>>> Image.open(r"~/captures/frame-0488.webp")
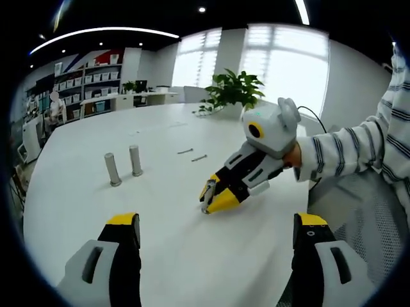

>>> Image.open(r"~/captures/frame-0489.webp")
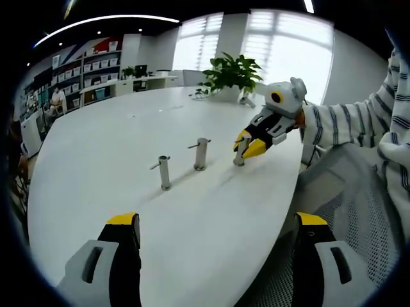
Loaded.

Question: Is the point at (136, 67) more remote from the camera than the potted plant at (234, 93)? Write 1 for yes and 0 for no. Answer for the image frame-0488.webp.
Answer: 1

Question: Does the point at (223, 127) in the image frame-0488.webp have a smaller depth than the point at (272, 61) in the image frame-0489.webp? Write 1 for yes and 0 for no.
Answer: 1

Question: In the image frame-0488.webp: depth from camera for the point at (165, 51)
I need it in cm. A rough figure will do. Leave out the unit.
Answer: 366

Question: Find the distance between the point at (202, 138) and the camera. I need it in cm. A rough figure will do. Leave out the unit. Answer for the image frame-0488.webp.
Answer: 50

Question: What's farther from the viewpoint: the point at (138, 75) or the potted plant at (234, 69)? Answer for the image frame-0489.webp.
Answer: point at (138, 75)

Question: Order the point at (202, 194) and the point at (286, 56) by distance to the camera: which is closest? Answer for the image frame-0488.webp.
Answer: point at (202, 194)

